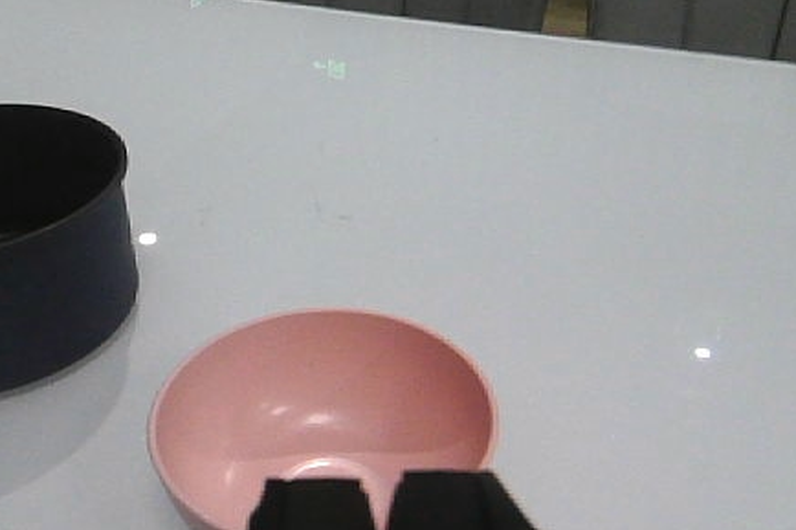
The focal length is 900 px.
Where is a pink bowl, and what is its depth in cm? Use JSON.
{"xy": [351, 395], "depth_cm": 40.9}
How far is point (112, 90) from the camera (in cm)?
77.2
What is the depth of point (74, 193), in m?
0.54
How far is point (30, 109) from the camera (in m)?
0.52
